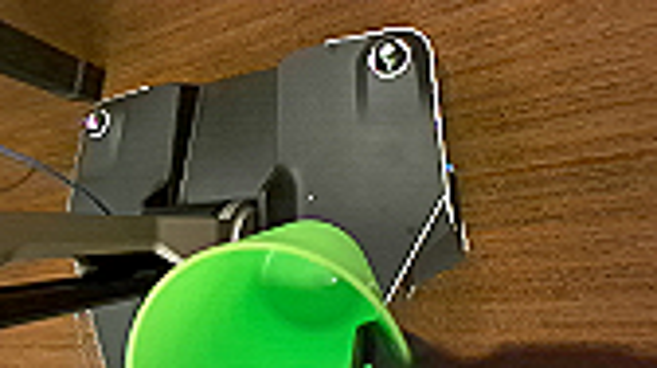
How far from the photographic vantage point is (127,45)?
36.29 inches

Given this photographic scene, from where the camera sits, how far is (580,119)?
1.897 ft

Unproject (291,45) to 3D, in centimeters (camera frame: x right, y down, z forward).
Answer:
(-6.9, -26.6, 67.6)

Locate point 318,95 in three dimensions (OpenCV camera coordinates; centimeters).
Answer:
(-1.3, -12.7, 50.9)

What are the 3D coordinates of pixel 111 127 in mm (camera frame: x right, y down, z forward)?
(-393, -103, 643)

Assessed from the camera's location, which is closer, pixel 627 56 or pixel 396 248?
pixel 396 248

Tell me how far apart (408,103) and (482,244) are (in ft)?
0.76

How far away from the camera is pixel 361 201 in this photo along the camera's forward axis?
17.68 inches

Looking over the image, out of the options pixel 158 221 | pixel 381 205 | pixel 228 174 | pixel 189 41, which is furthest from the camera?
pixel 189 41

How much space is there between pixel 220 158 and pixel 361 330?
0.51 meters

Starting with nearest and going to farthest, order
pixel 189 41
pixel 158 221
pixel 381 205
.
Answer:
1. pixel 158 221
2. pixel 381 205
3. pixel 189 41

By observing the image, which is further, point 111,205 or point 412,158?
point 111,205

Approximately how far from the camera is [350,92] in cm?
49.3

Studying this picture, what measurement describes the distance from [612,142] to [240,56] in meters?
0.68

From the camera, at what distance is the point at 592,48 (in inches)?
23.81

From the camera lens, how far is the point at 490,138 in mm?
552

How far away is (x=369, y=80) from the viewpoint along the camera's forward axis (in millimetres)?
487

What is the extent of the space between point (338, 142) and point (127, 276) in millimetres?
291

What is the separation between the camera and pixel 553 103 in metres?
0.58

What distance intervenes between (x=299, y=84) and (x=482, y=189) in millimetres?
317

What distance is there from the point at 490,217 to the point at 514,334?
0.17m

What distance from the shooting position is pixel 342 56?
0.51m
